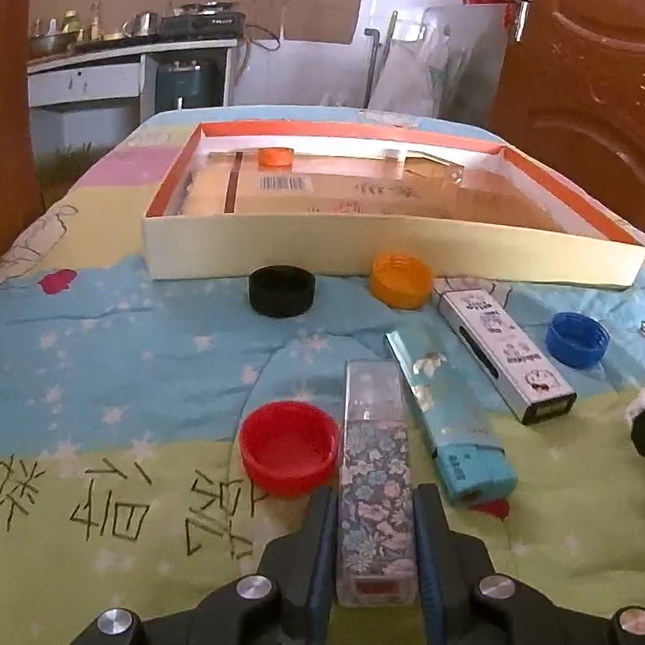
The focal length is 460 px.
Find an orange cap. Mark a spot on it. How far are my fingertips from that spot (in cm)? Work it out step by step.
Where the fingertips would meet: pixel (377, 500), depth ≈ 13.1 cm
Orange cap: pixel (400, 280), depth ≈ 22.0 cm
Forward = object depth − fingertip depth = 22.0 − 13.1 = 8.9 cm
Right of the fingertips ≈ 1.1 cm
Down from the fingertips ≈ -8.3 cm
Total distance = √(forward² + right² + down²) = √(8.9² + 1.1² + (-8.3)²) = 12.2 cm
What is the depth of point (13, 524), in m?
0.101
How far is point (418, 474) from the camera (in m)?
0.146
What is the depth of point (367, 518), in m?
0.108
